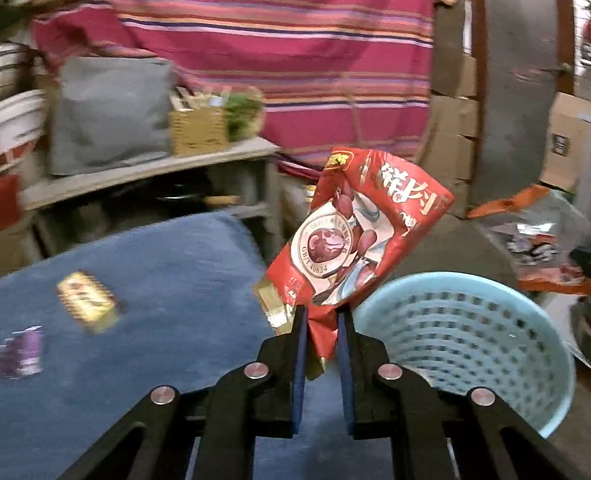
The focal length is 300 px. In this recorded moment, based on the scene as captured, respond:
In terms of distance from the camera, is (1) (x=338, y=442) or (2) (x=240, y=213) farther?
(2) (x=240, y=213)

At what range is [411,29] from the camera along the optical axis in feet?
3.82

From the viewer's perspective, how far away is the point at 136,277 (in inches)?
14.69

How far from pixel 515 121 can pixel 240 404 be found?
1.62m

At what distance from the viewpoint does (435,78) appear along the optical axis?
4.491 feet

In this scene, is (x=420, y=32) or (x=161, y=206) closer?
(x=161, y=206)

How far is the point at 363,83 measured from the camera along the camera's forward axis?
1271mm

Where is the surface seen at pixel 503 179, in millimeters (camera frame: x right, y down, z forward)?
(1068, -320, 1273)

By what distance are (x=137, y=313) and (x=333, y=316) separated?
298mm

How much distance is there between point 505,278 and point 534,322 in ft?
3.38

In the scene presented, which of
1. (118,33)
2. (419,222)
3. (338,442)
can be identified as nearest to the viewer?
(419,222)

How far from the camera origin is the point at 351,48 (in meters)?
1.17

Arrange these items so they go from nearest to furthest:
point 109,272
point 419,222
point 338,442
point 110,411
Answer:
point 419,222 → point 338,442 → point 110,411 → point 109,272

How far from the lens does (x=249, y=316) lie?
0.31 m

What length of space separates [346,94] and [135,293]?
1.26 metres

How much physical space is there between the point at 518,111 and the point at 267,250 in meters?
1.34

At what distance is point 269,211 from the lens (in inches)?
36.28

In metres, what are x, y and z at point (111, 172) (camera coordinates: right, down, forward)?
(-0.533, -0.192, 0.741)

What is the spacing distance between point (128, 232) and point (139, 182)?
1.544 feet

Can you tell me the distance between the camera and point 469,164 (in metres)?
1.44

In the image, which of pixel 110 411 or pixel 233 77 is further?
pixel 233 77

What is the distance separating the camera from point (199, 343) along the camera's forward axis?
27.6 centimetres

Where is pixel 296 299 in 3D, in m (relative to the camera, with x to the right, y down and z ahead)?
(0.000, 0.023, 0.113)
